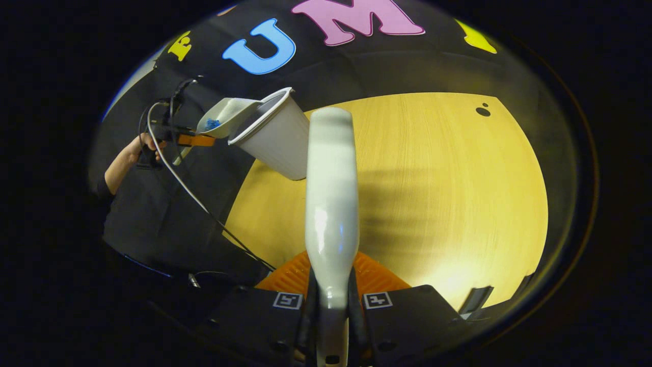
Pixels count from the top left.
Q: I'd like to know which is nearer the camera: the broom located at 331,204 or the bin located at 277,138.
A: broom
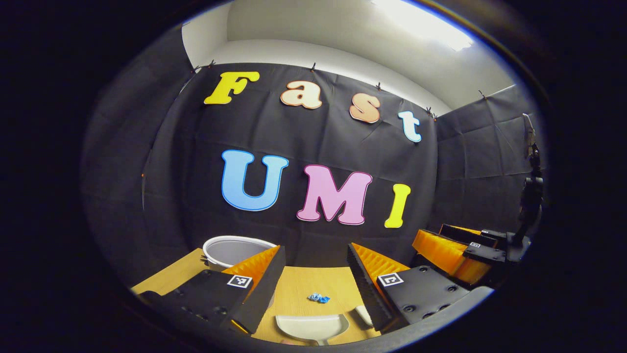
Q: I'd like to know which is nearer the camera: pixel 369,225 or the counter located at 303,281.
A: counter located at 303,281
